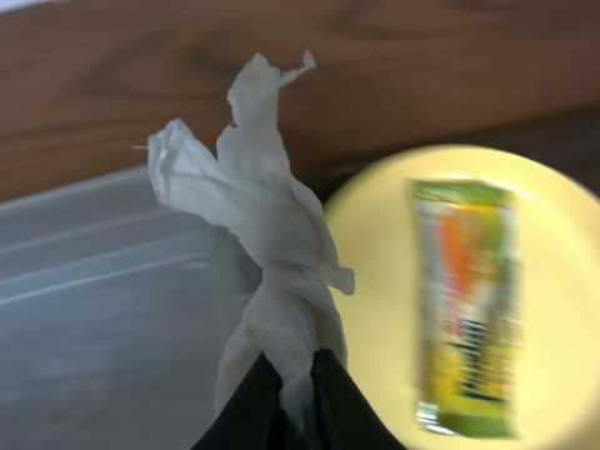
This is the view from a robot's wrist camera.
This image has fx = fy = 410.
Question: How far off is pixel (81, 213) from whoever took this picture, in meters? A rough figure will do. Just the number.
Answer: 0.27

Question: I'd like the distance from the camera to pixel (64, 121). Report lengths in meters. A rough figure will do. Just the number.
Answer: 0.30

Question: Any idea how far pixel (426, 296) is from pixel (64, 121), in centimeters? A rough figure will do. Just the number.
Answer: 28

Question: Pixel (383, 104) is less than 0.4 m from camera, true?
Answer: Yes.

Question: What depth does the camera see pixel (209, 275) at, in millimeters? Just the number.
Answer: 250

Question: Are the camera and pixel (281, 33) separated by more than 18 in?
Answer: No.

